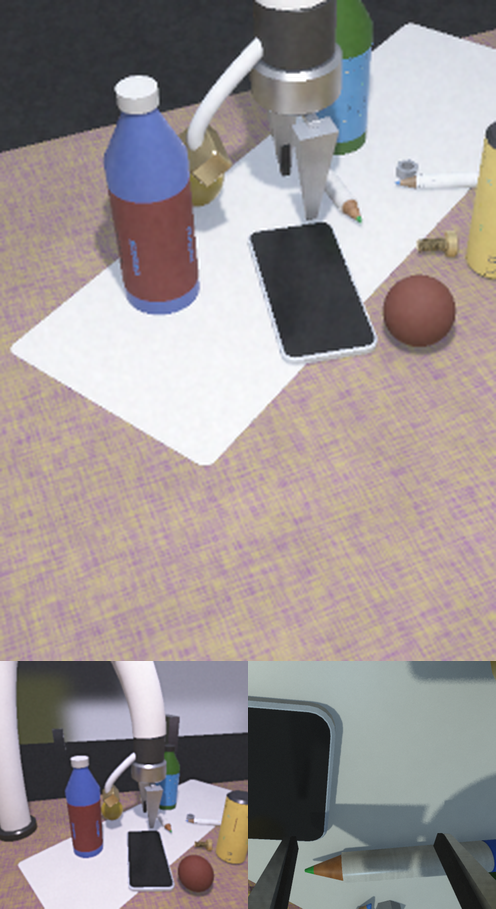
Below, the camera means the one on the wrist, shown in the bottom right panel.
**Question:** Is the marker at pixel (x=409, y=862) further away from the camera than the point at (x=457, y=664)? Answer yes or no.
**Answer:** yes

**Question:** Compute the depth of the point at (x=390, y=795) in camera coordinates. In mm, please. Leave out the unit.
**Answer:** 119

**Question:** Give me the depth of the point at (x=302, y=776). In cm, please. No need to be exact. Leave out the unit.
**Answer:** 9

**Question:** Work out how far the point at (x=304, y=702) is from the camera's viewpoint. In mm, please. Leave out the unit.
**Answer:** 81

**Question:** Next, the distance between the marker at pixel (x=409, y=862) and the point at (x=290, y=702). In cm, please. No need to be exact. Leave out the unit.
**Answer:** 11

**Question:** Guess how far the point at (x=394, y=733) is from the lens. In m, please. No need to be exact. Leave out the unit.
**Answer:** 0.10

